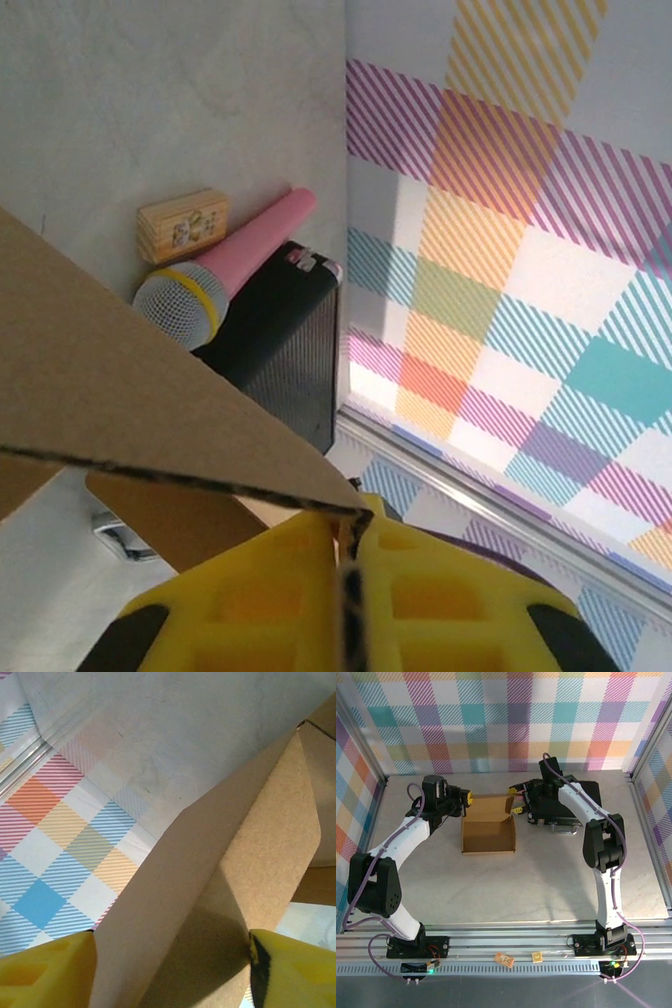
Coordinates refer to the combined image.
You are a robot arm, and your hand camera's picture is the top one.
Am I right that the small wooden block seen at column 182, row 227 is wider than 8 cm?
no
For this image, determine the depth of the pink toy microphone seen at column 231, row 273. Report lengths in cm.
34.4 cm
